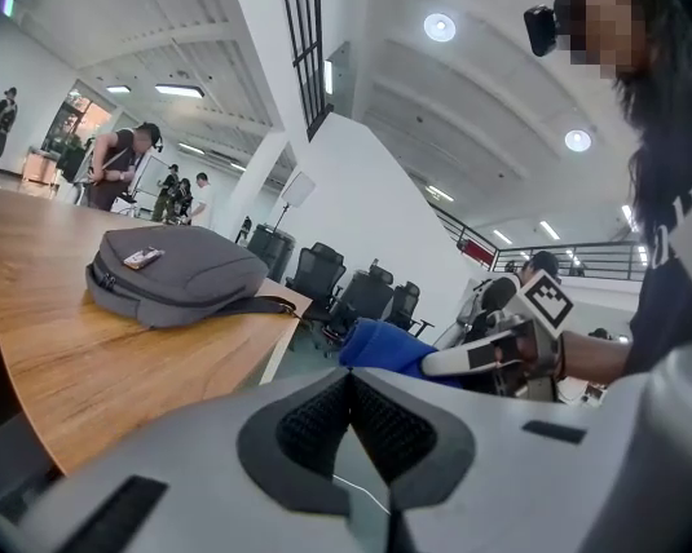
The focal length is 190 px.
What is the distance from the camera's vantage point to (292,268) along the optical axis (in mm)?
3056

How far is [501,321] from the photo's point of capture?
20.6 cm

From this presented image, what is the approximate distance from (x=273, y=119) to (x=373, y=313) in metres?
2.92

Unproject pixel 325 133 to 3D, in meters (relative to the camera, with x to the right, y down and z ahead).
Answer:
(-0.388, -2.657, 3.120)

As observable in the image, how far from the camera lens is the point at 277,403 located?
0.07m

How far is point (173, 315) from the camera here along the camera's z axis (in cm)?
26.6

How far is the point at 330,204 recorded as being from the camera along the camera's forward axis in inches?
123.21

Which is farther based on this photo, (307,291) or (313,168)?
(313,168)

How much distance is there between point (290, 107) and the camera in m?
2.05

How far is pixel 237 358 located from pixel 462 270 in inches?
154.66

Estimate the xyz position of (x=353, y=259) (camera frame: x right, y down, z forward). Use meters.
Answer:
(0.127, -0.286, 3.182)

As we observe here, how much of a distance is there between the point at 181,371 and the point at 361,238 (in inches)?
122.46

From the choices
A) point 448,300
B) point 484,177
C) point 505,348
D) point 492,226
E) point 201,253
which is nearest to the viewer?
point 505,348

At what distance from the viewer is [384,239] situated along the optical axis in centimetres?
322.3

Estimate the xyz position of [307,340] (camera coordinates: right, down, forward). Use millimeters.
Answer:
(-466, 773, 2272)

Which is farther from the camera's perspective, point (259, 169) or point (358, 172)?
point (358, 172)

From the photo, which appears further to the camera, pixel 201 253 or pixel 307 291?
pixel 307 291

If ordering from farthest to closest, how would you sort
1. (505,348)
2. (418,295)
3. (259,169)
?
1. (418,295)
2. (259,169)
3. (505,348)

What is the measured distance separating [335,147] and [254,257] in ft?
11.26

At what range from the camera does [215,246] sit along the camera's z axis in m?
0.43

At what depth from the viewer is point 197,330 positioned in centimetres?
31.0

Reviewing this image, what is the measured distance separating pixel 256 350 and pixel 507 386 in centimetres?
40.5

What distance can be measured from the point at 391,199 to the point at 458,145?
9.934 feet
